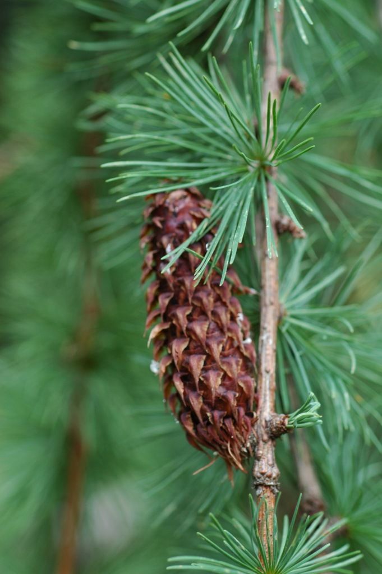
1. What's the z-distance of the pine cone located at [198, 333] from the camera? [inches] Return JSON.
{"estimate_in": 7.9}
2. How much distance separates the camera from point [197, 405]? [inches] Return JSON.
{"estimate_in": 7.7}
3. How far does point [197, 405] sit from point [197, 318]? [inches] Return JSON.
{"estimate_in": 0.8}
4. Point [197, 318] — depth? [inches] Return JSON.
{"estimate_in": 8.0}
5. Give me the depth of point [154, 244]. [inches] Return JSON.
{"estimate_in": 8.4}
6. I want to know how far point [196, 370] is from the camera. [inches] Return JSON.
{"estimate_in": 7.7}
